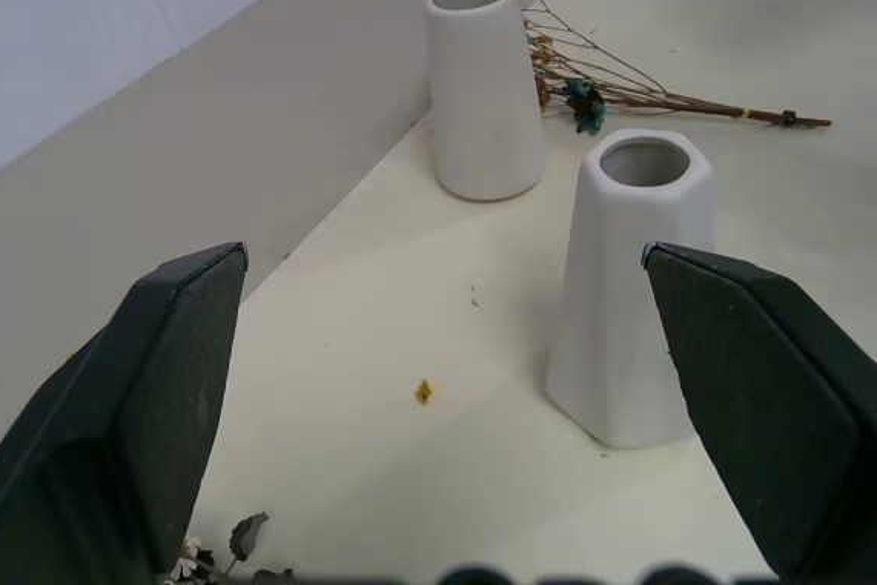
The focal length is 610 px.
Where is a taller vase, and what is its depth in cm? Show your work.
Position in the image: (489, 143)
Opposite edges: (431, 92), (535, 84)
Apparent span = √((535 - 431)² + (92 - 84)²) = 104 px
True span ≈ 6.7 cm
Depth = focal length × true span / apparent span = 610 × 6.7 / 104 = 39.3 cm
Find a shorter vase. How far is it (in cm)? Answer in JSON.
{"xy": [647, 189], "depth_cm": 20.3}
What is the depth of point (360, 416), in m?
0.327
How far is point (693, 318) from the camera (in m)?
0.089
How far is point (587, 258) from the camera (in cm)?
23.0
